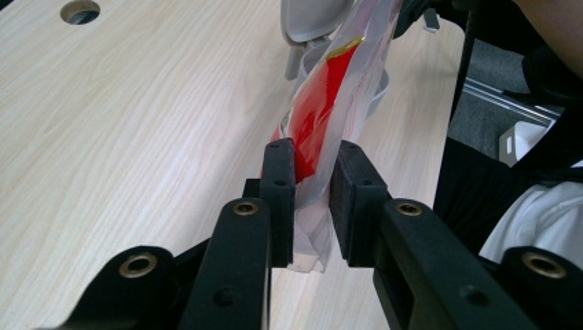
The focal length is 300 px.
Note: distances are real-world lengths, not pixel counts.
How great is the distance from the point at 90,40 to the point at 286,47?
10.10 inches

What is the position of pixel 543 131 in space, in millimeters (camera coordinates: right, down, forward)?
(919, -120, 1068)

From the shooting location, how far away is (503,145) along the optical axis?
1083 millimetres

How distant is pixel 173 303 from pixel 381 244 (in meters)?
0.053

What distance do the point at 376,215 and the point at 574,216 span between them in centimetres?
38.8

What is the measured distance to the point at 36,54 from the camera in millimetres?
364

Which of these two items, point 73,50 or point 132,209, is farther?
point 73,50

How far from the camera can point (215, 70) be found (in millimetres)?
383

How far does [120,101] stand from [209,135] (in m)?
0.115

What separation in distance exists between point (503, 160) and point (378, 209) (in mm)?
1220

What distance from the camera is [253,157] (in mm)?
337

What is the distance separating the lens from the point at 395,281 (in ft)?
0.249

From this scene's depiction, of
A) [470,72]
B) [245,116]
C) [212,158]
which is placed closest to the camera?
[212,158]

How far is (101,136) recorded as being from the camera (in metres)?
0.327

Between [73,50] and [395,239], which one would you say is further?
[73,50]

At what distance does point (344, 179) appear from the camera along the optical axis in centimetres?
8.9

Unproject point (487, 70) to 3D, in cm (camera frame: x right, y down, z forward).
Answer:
(85.5, -40.6, 127.8)

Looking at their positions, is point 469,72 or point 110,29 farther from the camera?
point 469,72

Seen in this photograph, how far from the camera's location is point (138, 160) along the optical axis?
321 mm

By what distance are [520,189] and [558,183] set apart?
0.147 feet

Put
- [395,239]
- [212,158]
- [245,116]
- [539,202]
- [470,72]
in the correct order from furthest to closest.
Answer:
[470,72] → [539,202] → [245,116] → [212,158] → [395,239]

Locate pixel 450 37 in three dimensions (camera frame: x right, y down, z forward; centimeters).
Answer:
(24.8, -19.6, 45.7)

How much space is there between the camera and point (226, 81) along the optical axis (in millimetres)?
377
